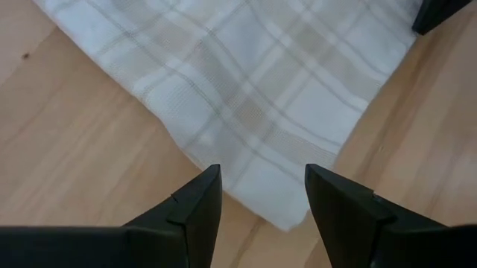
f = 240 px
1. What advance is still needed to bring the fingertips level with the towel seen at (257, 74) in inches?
3.2 in.
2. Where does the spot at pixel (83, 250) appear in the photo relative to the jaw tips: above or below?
Below.
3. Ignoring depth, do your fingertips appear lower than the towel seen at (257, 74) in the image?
Yes.
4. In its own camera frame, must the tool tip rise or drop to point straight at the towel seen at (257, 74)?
Up.
